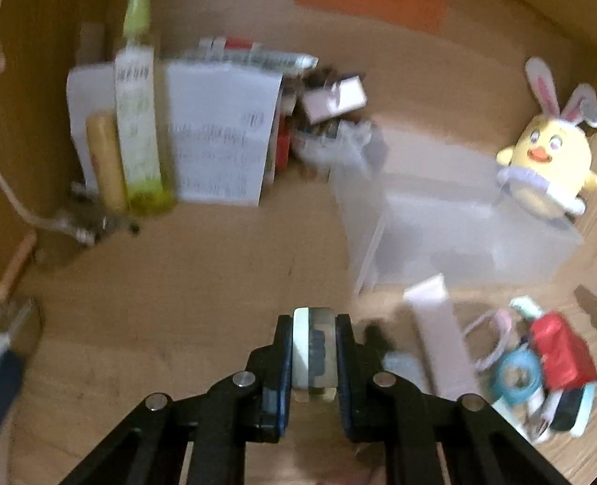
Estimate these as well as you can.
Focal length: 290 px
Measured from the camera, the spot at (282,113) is 11 in away.
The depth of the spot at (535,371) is 5 in.
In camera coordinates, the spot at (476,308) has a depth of 8 in.
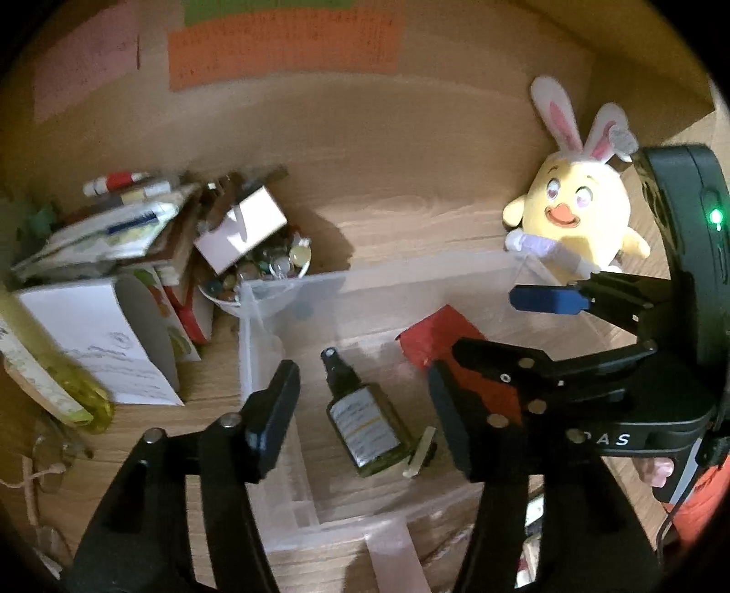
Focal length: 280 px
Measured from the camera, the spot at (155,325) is 6 in away.
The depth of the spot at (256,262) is 9 in.
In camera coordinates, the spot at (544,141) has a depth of 11 in.
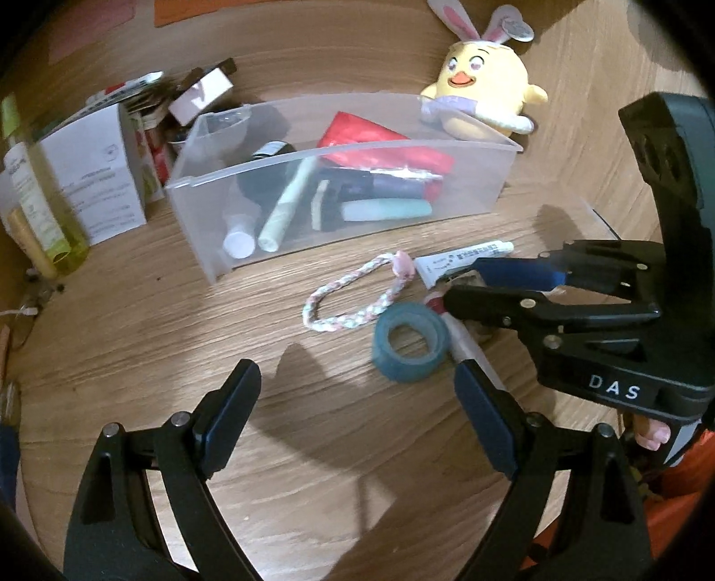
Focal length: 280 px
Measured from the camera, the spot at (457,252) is 7 in away.
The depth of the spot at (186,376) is 5 in.
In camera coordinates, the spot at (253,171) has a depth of 5 in.
